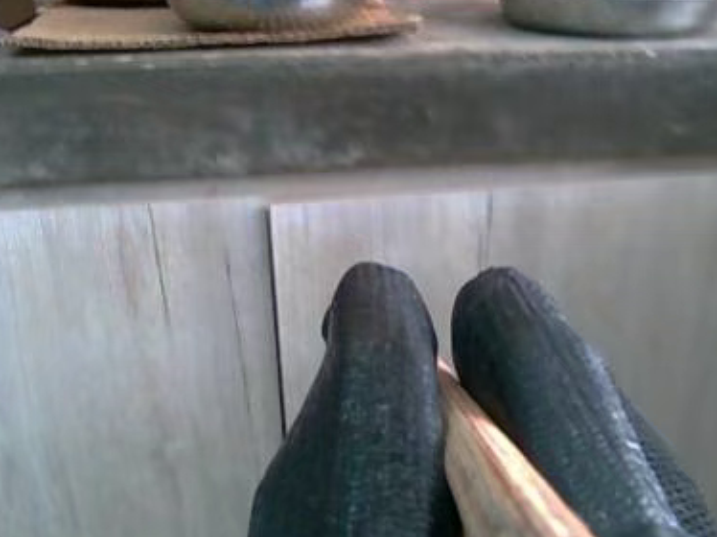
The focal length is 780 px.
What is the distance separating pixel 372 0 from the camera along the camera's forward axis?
0.59m

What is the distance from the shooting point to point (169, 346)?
0.56m

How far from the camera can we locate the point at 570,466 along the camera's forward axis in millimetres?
64

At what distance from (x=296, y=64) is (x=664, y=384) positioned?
1.274ft

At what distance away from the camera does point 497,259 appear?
557 mm

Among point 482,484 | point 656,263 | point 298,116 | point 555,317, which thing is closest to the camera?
point 482,484

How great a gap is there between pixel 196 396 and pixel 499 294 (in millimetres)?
515

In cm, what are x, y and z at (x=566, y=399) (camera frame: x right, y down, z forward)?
(1.8, 1.2, 7.0)

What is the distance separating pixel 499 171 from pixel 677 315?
19.5 cm

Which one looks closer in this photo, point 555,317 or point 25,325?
point 555,317

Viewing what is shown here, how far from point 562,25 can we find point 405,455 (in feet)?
1.78

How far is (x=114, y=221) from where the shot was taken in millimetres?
509

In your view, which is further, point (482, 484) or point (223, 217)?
point (223, 217)

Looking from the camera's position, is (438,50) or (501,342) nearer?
(501,342)

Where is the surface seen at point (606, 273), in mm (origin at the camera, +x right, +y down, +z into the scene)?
(183, 3, 574)

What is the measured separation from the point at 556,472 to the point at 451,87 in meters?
0.46

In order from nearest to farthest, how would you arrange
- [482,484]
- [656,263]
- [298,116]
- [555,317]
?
[482,484] < [555,317] < [298,116] < [656,263]

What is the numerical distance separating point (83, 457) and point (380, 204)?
11.50 inches

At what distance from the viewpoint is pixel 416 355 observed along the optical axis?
0.08m

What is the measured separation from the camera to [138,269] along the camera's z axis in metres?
0.53

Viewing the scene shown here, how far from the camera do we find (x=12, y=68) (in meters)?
0.46

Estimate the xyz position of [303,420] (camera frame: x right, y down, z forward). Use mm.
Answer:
(-5, 14, 71)

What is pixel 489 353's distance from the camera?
0.08 m
